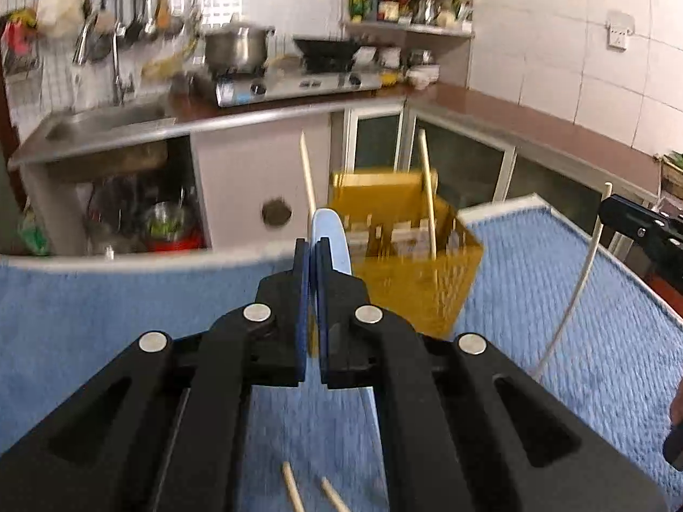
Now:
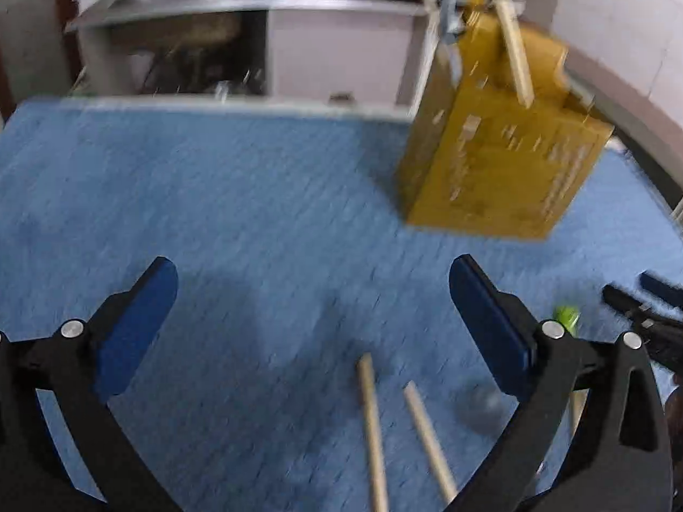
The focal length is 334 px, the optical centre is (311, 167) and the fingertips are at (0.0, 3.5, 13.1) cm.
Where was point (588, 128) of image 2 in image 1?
[459, 256]
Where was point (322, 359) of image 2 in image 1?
[253, 471]
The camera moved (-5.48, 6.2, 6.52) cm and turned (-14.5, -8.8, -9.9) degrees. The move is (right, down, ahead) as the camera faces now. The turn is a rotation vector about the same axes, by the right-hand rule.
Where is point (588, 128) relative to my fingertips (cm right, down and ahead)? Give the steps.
Same point in image 1: (459, 256)
Lens distortion: too large to triangulate
Depth by eye ~ 18.4 cm
Right of the camera ~ 20.7 cm
Down from the camera ~ -2.9 cm
Offset = (right, down, depth) - fingertips = (20.7, -2.9, 18.4) - (0.0, 3.5, 13.1) = (20.7, -6.4, 5.3) cm
Would the fingertips close on that exact spot? no
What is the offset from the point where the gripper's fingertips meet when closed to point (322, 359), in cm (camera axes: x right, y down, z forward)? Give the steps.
Same point in image 1: (253, 471)
Lens distortion: too large to triangulate
Depth by eye ~ 17.3 cm
Right of the camera ~ 0.7 cm
Down from the camera ~ 11.4 cm
Offset = (right, down, depth) - fingertips = (0.7, 11.4, 17.3) - (0.0, 3.5, 13.1) = (0.7, 7.9, 4.2) cm
Would the fingertips close on that exact spot? no
